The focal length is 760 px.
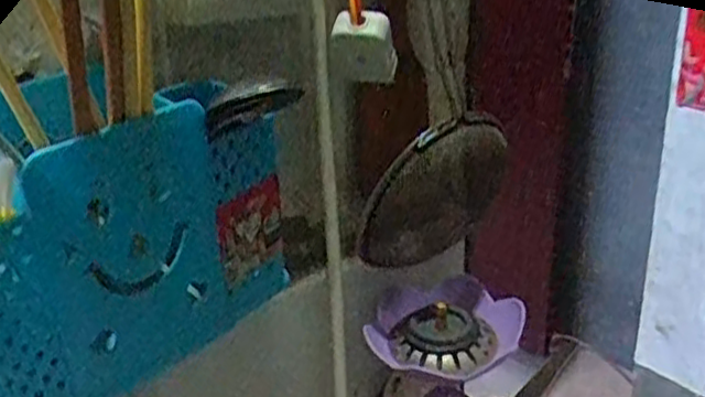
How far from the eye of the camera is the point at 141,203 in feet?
1.12

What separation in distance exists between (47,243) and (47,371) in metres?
0.06

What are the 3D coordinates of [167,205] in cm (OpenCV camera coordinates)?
(-8.5, 0.3, 35.2)

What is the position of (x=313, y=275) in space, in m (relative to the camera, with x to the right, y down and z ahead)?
(-0.027, 0.053, 0.529)

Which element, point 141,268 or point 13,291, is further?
point 141,268

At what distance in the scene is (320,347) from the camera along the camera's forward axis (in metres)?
0.55

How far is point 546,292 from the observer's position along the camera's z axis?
2.12 metres

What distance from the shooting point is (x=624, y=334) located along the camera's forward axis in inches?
82.24

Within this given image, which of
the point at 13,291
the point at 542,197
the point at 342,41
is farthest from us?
the point at 542,197

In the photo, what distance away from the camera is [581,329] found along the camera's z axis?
2.12 meters

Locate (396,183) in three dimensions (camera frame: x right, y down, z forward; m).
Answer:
(0.032, -0.011, 0.554)

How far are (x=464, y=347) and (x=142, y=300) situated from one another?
0.24 m

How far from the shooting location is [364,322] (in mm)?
555

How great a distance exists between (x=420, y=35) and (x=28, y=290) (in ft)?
1.00

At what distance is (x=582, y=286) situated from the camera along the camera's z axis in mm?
2070

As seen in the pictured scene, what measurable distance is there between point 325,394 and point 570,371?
1.79 metres

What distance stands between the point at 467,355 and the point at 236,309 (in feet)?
0.59

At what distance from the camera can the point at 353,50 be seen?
473 mm

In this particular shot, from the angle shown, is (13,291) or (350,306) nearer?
(13,291)

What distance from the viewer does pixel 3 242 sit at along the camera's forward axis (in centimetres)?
30.3

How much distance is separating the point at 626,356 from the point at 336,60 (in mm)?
1863

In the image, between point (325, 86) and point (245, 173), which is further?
point (325, 86)

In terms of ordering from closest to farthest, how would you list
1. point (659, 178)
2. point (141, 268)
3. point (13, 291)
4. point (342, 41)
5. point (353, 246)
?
point (13, 291), point (141, 268), point (342, 41), point (353, 246), point (659, 178)
